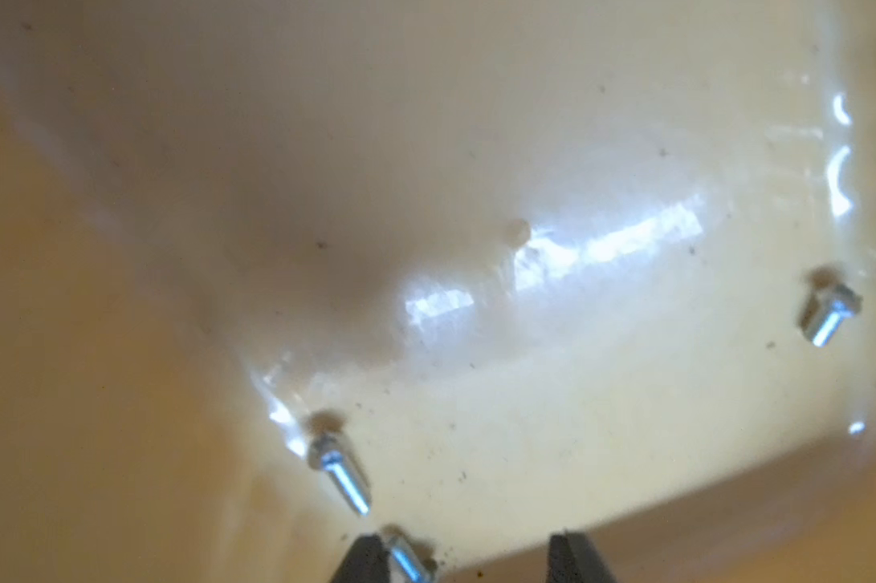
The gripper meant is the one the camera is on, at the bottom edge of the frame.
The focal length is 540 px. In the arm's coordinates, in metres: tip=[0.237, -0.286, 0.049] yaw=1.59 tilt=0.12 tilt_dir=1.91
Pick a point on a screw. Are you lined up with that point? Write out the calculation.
Screw: pixel (330, 458)
Going straight down, the gripper lands at: (444, 417)
Offset right in the image ~ -0.026 m
Offset up in the image ~ -0.007 m
Image right, in the arm's axes = (cos(yaw), sin(yaw)) = (cos(1.59), sin(1.59)) = (-0.019, 1.000)
Image up, in the arm's axes = (-sin(yaw), cos(yaw)) = (-1.000, -0.019)
Move = offset right * image right + offset up * image up = -0.026 * (-0.019, 1.000) + (-0.007) * (-1.000, -0.019) = (0.007, -0.026) m
Target = tip + move = (0.237, -0.286) + (0.007, -0.026) = (0.244, -0.312) m
Length of the move = sqrt(0.007**2 + (-0.026)**2) = 0.027 m
Lined up (within 0.02 m)? 0.027 >= 0.02, so no
